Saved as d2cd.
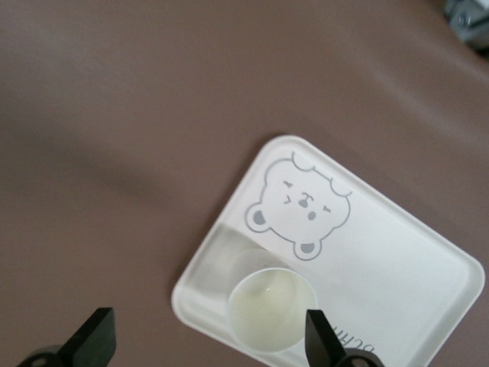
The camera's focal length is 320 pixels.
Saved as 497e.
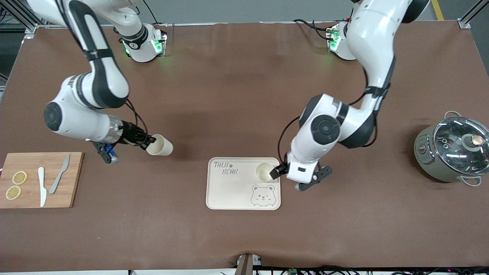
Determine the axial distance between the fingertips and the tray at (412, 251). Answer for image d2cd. 20.2 cm
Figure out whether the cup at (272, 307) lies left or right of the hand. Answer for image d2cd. right
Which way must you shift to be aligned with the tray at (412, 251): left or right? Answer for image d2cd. right
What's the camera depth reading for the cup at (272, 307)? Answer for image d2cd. 33.7 cm
